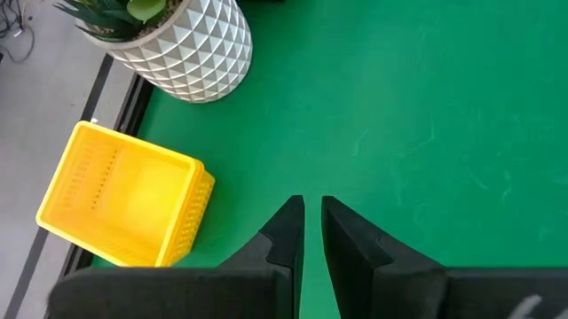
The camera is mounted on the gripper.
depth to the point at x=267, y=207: 30.8 cm
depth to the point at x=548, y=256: 24.0 cm
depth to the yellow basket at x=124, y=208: 33.4 cm
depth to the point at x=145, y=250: 30.0 cm
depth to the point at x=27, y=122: 165.7 cm
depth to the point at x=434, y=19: 30.1 cm
